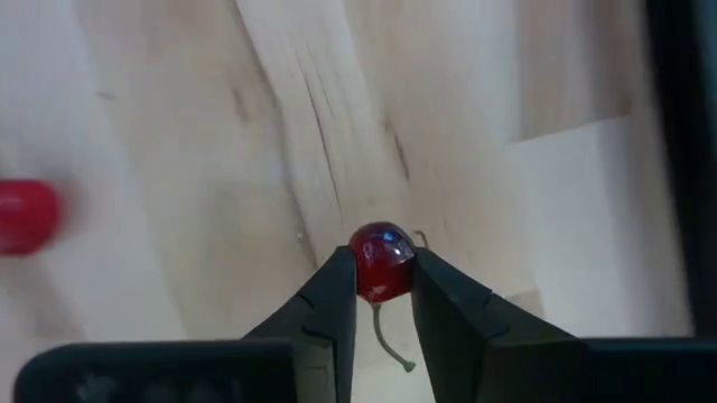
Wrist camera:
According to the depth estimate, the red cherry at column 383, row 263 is 10.1 cm from the camera.
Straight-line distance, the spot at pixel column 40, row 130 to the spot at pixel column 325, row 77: 10.0 cm.
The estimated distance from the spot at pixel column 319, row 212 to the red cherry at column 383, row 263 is 3.8 cm.
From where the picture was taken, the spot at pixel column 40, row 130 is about 12.5 cm away.
